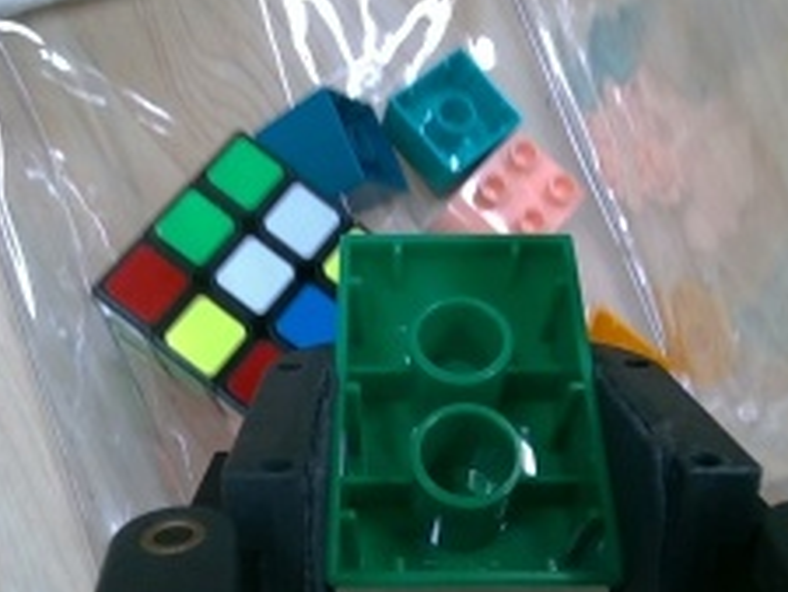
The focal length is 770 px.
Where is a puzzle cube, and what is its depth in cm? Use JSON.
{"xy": [225, 281], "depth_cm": 18.3}
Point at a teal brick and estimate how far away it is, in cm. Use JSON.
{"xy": [453, 117], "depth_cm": 24.5}
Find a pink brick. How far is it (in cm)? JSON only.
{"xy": [513, 194], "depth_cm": 24.3}
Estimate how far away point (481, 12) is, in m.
0.28
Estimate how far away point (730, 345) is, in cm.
26.9
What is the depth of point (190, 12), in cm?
25.6
